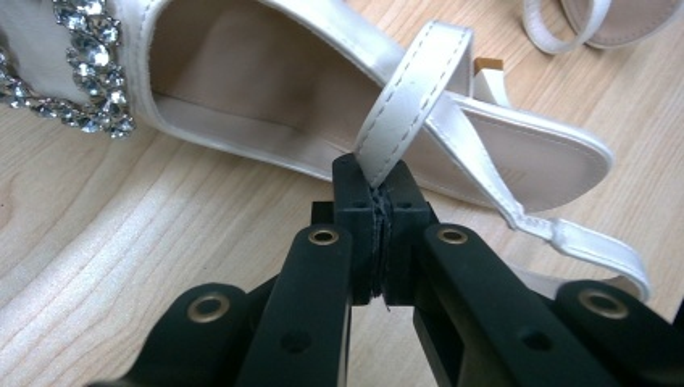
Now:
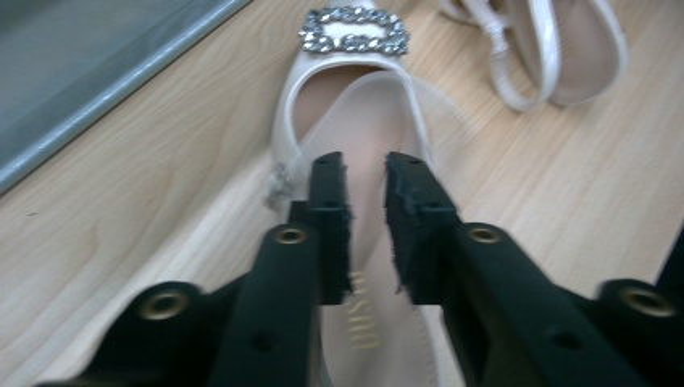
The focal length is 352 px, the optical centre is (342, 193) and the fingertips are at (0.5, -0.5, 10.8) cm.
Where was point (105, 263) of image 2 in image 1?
[26, 232]
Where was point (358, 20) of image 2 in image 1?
out of view
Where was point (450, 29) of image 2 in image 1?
out of view
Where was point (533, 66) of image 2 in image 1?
[567, 3]
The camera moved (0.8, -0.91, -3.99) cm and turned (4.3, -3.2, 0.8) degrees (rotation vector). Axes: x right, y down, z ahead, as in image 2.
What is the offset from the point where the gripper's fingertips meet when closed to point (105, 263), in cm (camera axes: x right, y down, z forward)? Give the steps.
Match in image 1: (26, 232)
Lens distortion: small
Without the rotation = (26, 232) rotated by (-4.3, 3.2, -0.8) degrees = (57, 261)
Disparity in x = 57 − 105 = -48 px
Pixels from centre = 57 − 342 = -285 px
Depth = (focal length × move right − pixels from centre × move ahead) / disparity = (352 × 0.8 − (-285) × (-3.99)) / (-48) = (281.6 − 1137.15) / (-48) = -855.55 / (-48) = 17.8 cm
Right of the camera ≈ -12.1 cm
Down from the camera ≈ 3.6 cm
From the fingertips = (right, down, depth) − fingertips = (-12.1, 3.6, 17.8) − (0.5, -0.5, 10.8) = (-12.6, 4.1, 7.0) cm
Would the fingertips close on that exact spot? no
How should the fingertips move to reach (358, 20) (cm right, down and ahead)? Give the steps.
Match in image 1: out of view, so can't triangulate
Depth by eye ≈ 18.8 cm
Right of the camera ≈ 0.9 cm
Down from the camera ≈ -9.4 cm
From the fingertips = (right, down, depth) − fingertips = (0.9, -9.4, 18.8) − (0.5, -0.5, 10.8) = (0.4, -8.9, 8.0) cm
Would the fingertips close on that exact spot? no
